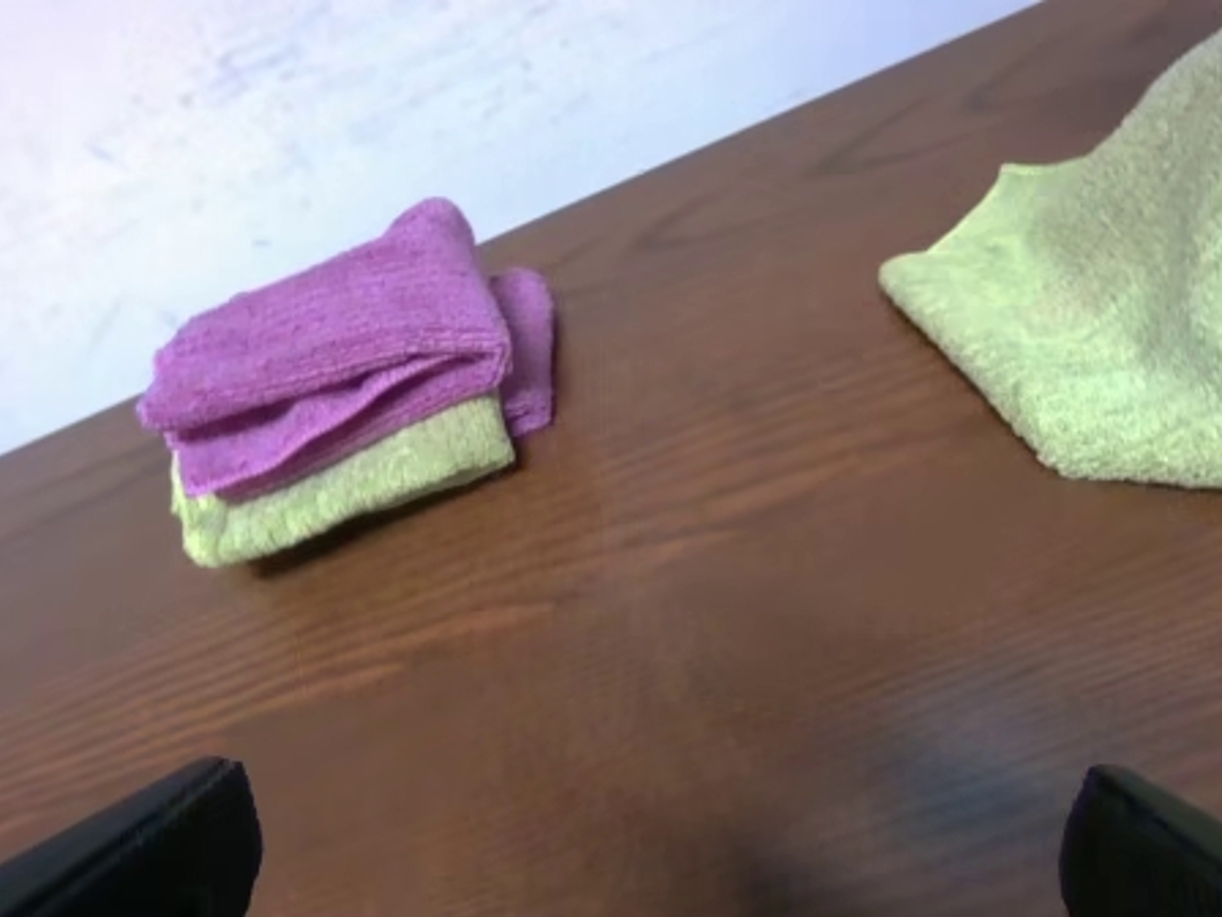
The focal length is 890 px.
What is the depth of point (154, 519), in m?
0.484
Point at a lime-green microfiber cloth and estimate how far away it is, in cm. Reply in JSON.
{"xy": [445, 451], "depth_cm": 37.7}
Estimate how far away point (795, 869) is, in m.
0.231
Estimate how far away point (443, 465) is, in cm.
37.7
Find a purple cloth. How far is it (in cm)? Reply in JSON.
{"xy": [350, 350], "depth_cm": 35.5}
